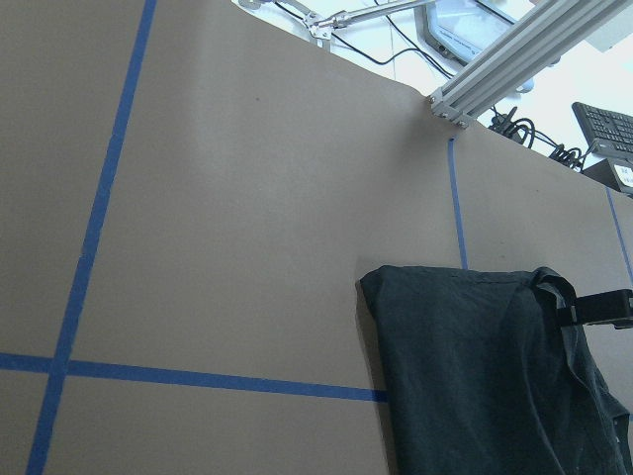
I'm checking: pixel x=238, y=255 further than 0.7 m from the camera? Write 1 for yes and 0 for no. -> 0
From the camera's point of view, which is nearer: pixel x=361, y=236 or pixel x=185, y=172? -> pixel x=185, y=172
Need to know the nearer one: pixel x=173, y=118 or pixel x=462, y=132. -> pixel x=173, y=118
